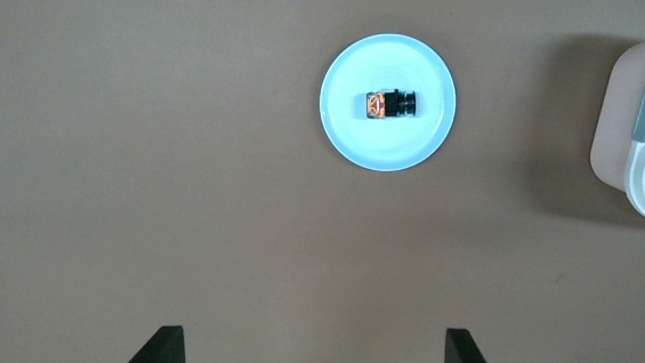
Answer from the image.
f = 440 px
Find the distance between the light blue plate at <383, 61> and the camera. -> 607 mm
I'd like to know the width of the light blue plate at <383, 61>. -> 185 mm
